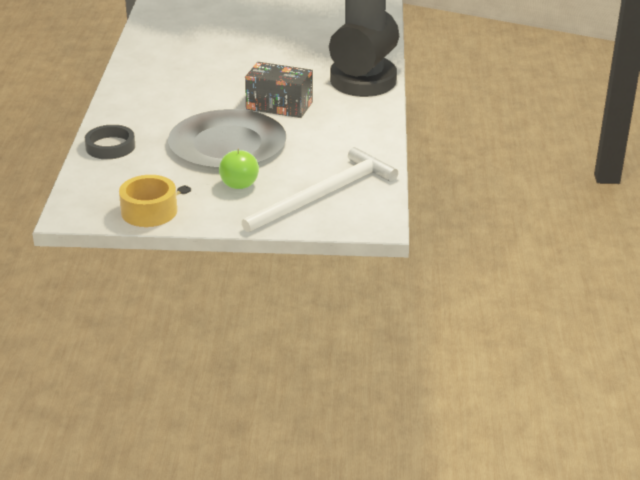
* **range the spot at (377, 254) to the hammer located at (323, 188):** 0.18 m
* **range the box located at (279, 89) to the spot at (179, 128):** 0.22 m
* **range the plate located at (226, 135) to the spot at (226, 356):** 0.95 m
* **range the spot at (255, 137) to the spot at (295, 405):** 0.90 m
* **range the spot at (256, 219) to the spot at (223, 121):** 0.39 m
